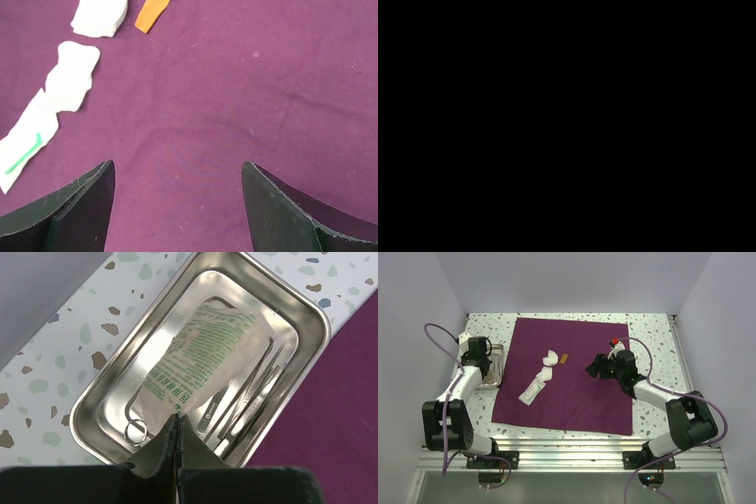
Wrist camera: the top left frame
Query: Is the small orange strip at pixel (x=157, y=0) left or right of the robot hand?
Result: left
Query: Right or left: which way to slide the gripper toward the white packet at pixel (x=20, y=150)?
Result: left
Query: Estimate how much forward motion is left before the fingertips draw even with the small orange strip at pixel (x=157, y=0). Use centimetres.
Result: 18.8 cm
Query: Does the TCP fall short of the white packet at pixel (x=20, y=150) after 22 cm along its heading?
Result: no
